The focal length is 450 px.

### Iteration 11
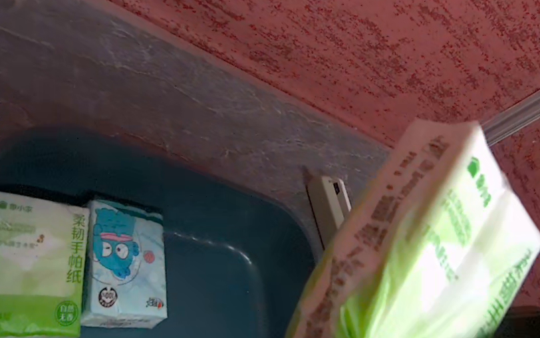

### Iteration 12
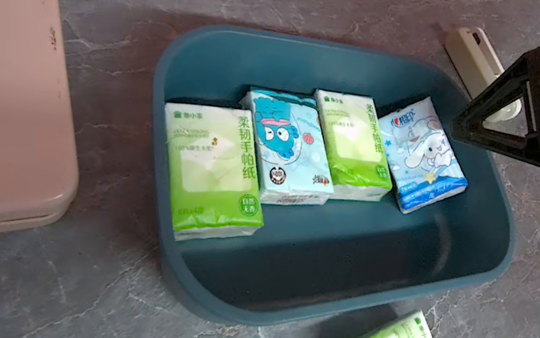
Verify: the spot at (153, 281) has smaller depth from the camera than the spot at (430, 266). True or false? True.
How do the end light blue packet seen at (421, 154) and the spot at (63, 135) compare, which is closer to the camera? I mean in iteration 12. The end light blue packet seen at (421, 154) and the spot at (63, 135) differ in depth, and the closer of them is the spot at (63, 135).
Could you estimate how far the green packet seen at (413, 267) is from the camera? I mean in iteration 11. Relative to the camera, the green packet seen at (413, 267) sits at a depth of 9.8 cm.
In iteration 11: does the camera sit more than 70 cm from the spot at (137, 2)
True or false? False.
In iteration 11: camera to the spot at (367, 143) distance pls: Looking through the camera, the spot at (367, 143) is about 71.1 cm away.
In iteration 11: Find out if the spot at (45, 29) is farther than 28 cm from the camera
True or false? True.
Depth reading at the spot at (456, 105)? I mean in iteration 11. The photo places the spot at (456, 105) at a depth of 74.2 cm.
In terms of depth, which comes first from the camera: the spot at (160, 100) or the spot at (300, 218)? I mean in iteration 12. Weighing the spot at (160, 100) against the spot at (300, 218) for camera distance, the nearer is the spot at (160, 100).
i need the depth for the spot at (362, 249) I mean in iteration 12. The photo places the spot at (362, 249) at a depth of 32.3 cm.
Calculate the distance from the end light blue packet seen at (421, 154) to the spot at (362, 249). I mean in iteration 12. A string stretched from the end light blue packet seen at (421, 154) to the spot at (362, 249) would measure 8.3 cm.
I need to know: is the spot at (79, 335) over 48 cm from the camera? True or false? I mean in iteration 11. False.
